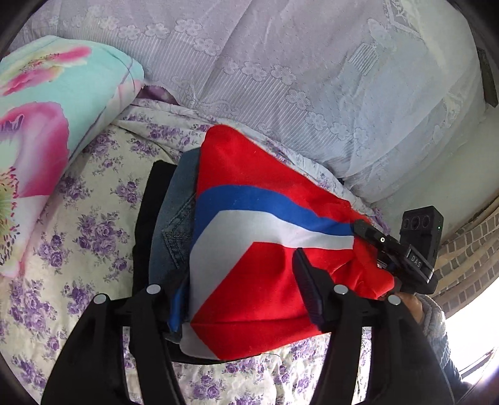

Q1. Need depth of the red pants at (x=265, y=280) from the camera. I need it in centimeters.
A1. 10.3 cm

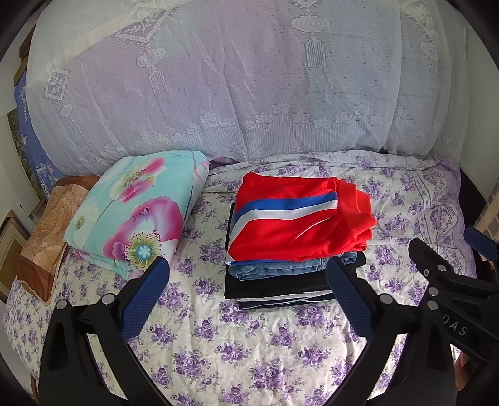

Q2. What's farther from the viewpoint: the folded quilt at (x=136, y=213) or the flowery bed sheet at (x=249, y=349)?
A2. the folded quilt

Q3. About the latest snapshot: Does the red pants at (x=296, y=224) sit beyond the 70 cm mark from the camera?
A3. nope

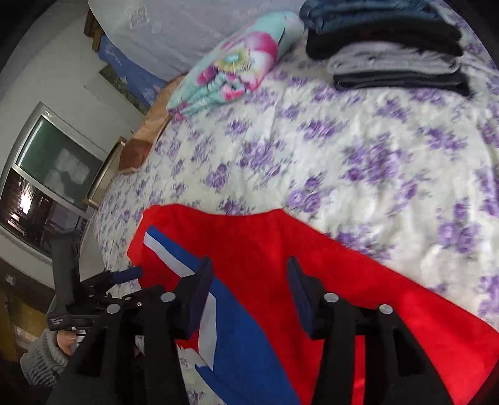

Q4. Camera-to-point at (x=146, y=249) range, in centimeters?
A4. 26.2 cm

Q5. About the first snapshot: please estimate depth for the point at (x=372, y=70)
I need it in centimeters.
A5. 26.9 cm

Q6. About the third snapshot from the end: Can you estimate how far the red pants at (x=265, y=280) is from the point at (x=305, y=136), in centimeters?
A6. 37.8 cm

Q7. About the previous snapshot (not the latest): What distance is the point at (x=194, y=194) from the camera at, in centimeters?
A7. 54.2 cm

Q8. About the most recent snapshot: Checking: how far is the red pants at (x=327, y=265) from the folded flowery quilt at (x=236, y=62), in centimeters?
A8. 41.5 cm

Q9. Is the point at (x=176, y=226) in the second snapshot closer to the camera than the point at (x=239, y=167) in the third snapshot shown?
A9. nope

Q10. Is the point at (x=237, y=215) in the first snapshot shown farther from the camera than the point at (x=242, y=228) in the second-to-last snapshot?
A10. nope

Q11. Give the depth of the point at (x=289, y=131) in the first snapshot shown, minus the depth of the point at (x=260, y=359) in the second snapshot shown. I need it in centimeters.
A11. 11.1 cm

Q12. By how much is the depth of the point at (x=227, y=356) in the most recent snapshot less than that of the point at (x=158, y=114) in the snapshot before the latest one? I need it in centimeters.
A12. 36.8 cm

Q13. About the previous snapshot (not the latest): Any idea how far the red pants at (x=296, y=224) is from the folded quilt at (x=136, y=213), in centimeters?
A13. 38.4 cm

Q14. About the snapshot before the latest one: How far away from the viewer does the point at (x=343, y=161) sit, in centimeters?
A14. 50.1 cm

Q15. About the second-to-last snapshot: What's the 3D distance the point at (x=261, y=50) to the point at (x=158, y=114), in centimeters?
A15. 36.4 cm

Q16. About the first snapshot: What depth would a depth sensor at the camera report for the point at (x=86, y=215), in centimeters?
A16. 20.3 cm

